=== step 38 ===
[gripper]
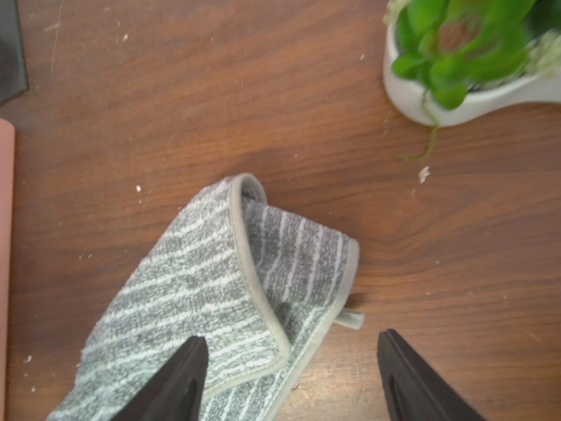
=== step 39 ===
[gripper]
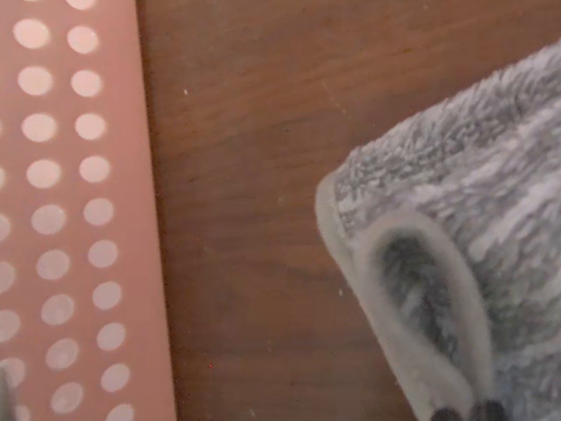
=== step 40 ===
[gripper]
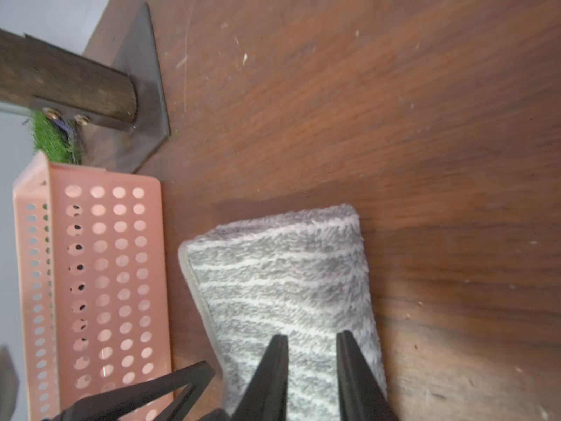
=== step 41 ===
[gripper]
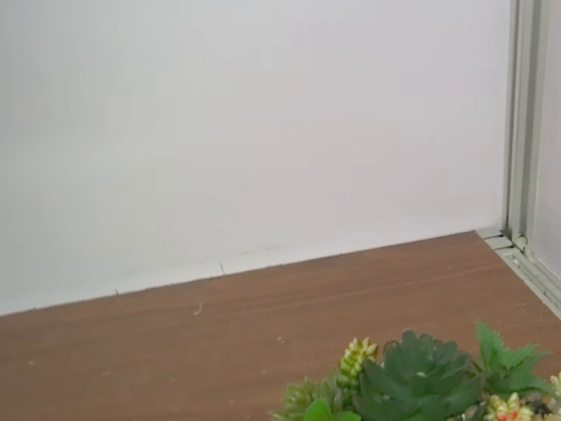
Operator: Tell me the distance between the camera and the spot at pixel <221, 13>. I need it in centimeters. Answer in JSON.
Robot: {"estimate_cm": 51.4}
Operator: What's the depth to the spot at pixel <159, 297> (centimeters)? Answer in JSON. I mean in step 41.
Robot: {"estimate_cm": 55.9}
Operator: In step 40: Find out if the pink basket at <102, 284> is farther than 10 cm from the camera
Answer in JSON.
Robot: {"estimate": true}
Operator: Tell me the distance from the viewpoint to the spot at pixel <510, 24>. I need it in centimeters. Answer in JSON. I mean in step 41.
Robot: {"estimate_cm": 53.2}
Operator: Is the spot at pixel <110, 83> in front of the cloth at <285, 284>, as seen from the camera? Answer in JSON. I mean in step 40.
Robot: {"estimate": false}
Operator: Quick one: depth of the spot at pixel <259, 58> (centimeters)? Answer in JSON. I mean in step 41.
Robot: {"estimate_cm": 52.6}
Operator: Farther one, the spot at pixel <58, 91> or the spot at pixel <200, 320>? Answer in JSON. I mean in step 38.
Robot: {"estimate": "spot at pixel <58, 91>"}
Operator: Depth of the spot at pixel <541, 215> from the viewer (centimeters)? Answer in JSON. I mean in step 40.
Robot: {"estimate_cm": 7.6}
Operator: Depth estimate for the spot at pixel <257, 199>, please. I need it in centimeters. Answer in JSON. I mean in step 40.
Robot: {"estimate_cm": 16.6}
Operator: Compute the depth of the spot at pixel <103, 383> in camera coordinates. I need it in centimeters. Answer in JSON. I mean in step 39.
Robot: {"estimate_cm": 21.7}
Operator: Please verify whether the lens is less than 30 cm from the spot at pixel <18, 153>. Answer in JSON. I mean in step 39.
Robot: {"estimate": true}
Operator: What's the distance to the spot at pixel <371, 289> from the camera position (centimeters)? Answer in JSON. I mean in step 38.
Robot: {"estimate_cm": 15.8}
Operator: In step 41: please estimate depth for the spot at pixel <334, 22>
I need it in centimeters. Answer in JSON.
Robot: {"estimate_cm": 52.2}
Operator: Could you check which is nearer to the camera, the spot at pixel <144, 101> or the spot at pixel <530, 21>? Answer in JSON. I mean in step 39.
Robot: {"estimate": "spot at pixel <530, 21>"}
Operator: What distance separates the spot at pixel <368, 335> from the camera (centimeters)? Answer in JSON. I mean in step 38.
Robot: {"estimate_cm": 15.6}
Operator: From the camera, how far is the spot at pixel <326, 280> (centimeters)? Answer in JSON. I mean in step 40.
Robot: {"estimate_cm": 10.8}
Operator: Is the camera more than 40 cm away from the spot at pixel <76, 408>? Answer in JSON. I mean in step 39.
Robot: {"estimate": false}
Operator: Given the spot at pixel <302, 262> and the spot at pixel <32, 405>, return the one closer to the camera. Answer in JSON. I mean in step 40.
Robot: {"estimate": "spot at pixel <302, 262>"}
